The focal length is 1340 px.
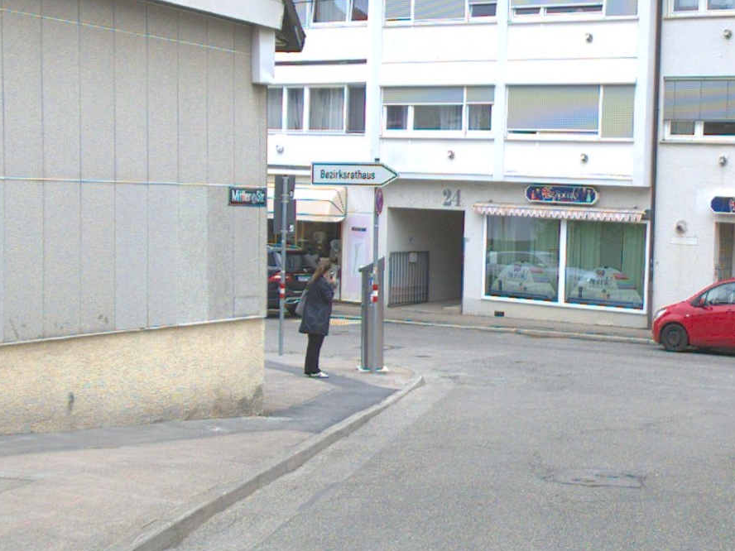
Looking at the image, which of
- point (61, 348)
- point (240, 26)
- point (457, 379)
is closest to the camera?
point (61, 348)

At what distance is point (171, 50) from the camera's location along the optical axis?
494 inches

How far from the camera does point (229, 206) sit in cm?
1328

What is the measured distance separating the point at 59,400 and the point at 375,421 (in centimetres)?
477

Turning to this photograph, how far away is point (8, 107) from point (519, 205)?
77.9 feet

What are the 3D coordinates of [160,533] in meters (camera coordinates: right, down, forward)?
(-1.18, 1.42, 7.88)

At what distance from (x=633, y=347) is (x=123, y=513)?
21974 millimetres

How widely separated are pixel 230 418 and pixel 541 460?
319 cm

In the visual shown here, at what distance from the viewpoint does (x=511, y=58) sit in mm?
33321

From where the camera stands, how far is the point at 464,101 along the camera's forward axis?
34.2 metres

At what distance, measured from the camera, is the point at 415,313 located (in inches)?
1411

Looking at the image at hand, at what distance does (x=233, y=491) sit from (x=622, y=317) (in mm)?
23825

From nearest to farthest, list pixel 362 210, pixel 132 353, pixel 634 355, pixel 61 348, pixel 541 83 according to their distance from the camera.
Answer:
1. pixel 61 348
2. pixel 132 353
3. pixel 634 355
4. pixel 541 83
5. pixel 362 210

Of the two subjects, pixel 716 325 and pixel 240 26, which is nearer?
pixel 240 26

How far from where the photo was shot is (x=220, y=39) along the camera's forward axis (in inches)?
517

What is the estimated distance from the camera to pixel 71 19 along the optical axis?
37.7 feet

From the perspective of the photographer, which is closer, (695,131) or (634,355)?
(634,355)

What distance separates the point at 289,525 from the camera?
876 cm

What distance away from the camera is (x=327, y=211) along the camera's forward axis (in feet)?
120

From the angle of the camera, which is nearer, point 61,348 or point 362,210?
point 61,348

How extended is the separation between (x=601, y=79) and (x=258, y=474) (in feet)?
76.1

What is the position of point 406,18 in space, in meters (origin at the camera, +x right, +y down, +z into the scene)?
(1.04, -6.45, 35.33)

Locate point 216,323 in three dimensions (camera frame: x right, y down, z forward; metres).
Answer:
(-1.45, 0.44, 13.19)
